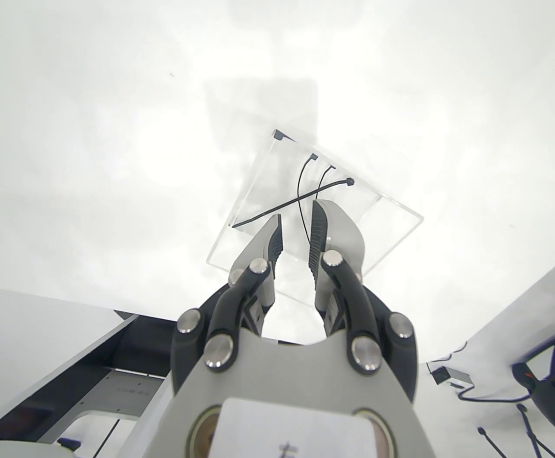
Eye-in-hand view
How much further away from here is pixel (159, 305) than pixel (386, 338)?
14.3 cm.
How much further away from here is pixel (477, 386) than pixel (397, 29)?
139.2 cm.
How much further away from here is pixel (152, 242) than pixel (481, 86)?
5.9 cm.
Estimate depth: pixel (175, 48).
10.7 cm.
